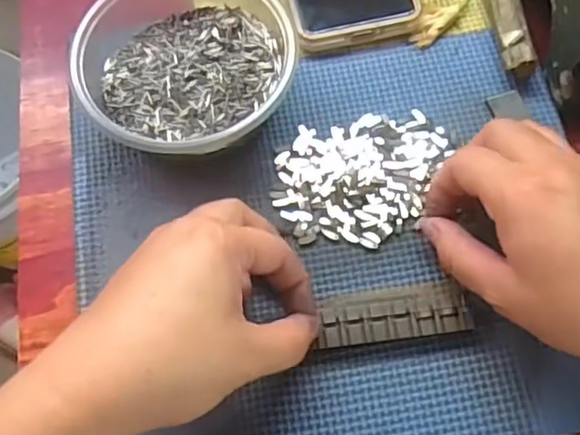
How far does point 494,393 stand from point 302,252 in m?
0.117

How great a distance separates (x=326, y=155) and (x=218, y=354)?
0.151 m

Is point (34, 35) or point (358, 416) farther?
point (34, 35)

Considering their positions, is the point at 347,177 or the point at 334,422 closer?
the point at 334,422

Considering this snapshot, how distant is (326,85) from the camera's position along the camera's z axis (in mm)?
361

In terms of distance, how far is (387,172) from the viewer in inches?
13.04

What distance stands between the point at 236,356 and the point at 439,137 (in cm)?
18.1

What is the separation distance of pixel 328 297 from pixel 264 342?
7.6 cm

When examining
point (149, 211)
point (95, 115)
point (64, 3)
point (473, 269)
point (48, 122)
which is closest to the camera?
point (473, 269)

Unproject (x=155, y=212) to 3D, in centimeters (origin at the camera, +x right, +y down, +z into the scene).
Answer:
(-7.4, -0.2, 33.3)

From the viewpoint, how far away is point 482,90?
1.176ft

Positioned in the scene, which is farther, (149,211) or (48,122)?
(48,122)

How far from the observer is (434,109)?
0.354 m

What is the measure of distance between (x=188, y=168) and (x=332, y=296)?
108mm

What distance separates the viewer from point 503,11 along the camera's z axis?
1.178 ft

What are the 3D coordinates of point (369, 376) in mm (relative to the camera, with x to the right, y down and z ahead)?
(38, 77, 290)

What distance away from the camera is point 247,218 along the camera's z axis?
0.968 feet

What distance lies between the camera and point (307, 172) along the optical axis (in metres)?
0.333

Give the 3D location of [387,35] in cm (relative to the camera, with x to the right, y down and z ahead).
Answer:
(5.8, -10.7, 37.0)

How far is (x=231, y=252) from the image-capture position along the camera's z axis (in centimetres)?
23.9

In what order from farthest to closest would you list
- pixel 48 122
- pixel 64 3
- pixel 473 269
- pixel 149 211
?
pixel 64 3
pixel 48 122
pixel 149 211
pixel 473 269

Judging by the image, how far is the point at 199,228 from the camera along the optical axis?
238mm

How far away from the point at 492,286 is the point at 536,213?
0.040 meters
